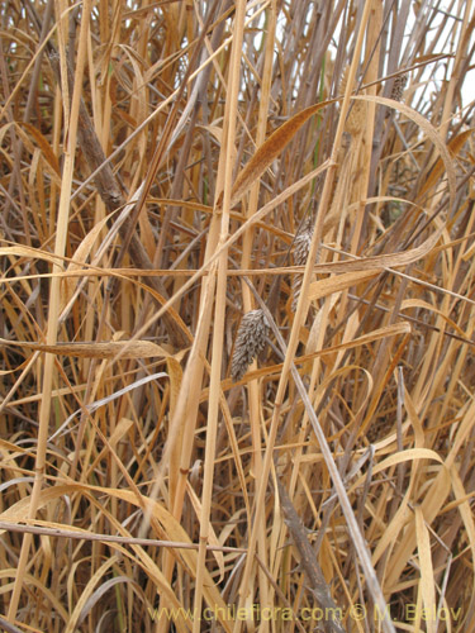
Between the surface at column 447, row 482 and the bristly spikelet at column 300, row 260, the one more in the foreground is the bristly spikelet at column 300, row 260.
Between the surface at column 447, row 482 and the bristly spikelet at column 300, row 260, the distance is 23 centimetres.
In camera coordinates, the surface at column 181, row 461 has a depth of 49 centimetres.
